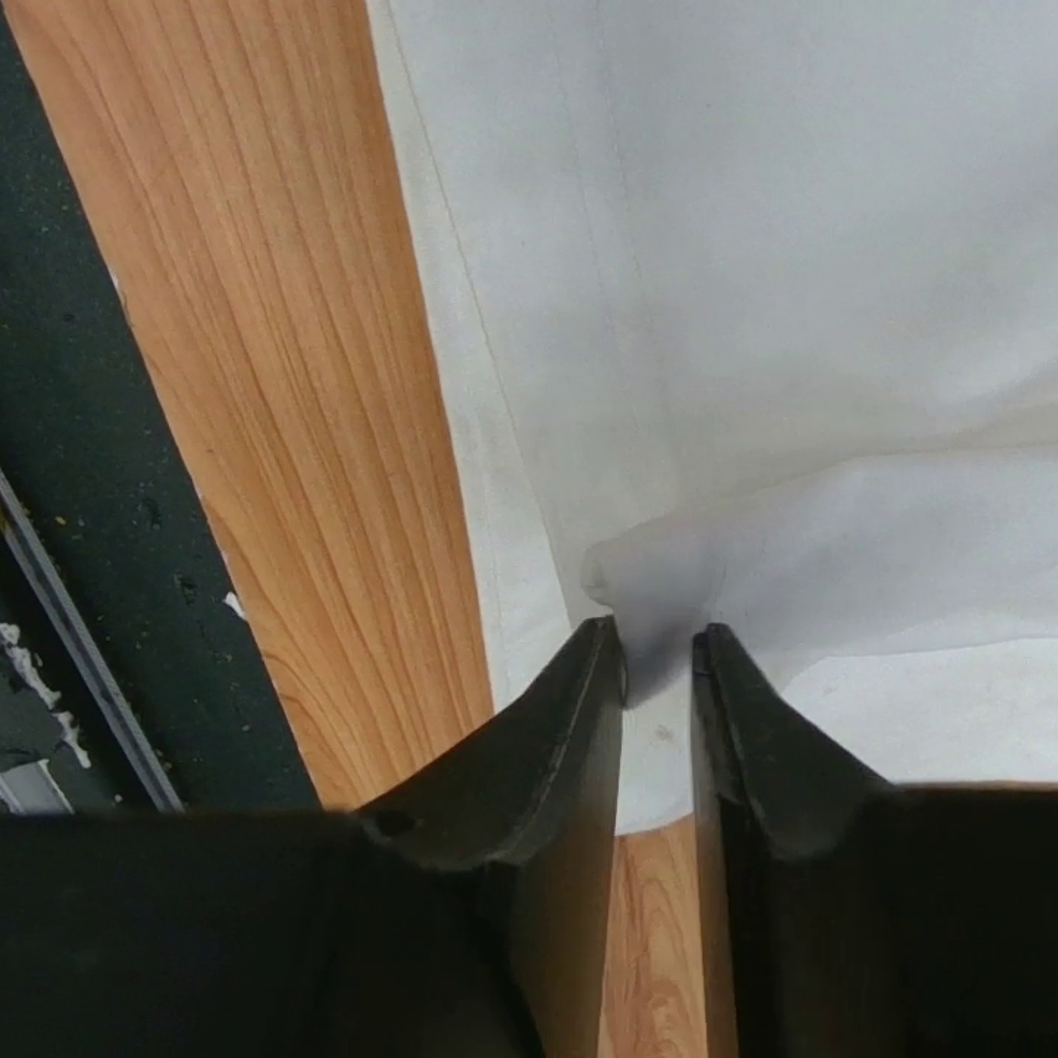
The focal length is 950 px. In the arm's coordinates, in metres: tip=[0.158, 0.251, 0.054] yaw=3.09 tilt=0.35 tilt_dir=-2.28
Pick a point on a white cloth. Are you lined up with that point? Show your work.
White cloth: pixel (1021, 332)
Where the gripper would land: (631, 579)
Offset right in the image ≈ 0.077 m
Offset up in the image ≈ 0.030 m
Image right, in the arm's axes = (cos(yaw), sin(yaw)) = (cos(3.09), sin(3.09)) = (-0.999, 0.052)
Image up, in the arm's axes = (-sin(yaw), cos(yaw)) = (-0.052, -0.999)
Move = offset right * image right + offset up * image up = 0.077 * (-0.999, 0.052) + 0.030 * (-0.052, -0.999) = (-0.078, -0.026) m
New position = tip + move = (0.158, 0.251) + (-0.078, -0.026) = (0.080, 0.225) m
Length of the move = sqrt((-0.078)^2 + (-0.026)^2) = 0.082 m
Lined up (within 0.02 m)? 0.082 >= 0.02, so no
